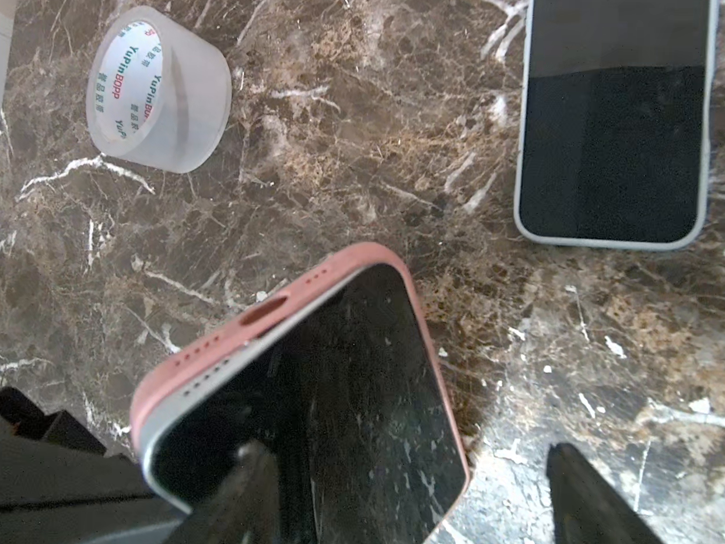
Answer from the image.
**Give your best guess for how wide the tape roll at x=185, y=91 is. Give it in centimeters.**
10.4 cm.

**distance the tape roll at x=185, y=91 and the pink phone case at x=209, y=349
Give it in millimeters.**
231 mm.

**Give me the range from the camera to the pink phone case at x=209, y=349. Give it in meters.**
0.087 m.

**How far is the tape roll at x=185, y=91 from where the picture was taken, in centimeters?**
25.8 cm.

